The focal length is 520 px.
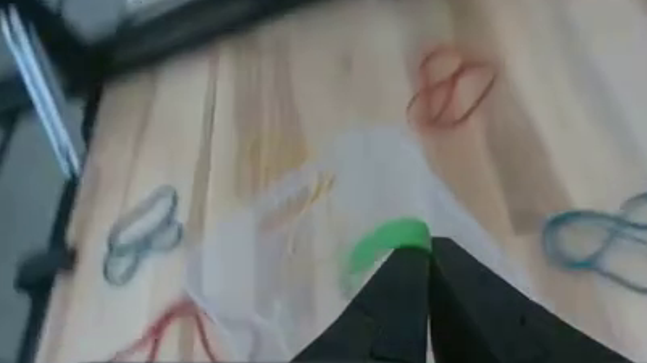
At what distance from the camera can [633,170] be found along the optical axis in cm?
29.2

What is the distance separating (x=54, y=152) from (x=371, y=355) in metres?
0.567

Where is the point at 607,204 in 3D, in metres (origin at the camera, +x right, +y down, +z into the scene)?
(0.165, 0.013, 0.289)

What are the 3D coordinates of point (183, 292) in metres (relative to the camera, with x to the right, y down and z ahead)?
(-0.099, 0.080, 0.389)

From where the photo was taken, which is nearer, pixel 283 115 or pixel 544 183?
pixel 544 183

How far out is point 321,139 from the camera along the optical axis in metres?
0.409

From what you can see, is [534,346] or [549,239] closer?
[534,346]

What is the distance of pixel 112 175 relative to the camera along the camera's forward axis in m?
0.495

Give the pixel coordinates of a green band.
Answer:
[389,244]

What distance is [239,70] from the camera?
500 millimetres

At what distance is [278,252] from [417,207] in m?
0.102

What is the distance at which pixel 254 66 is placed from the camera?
0.492 m

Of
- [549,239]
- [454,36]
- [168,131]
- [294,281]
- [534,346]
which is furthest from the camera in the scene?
[168,131]

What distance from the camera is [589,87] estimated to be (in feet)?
1.090

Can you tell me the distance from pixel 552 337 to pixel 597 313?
0.237m

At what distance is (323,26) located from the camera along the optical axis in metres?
0.482

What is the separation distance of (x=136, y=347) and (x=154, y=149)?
0.596ft

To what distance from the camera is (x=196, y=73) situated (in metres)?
0.524
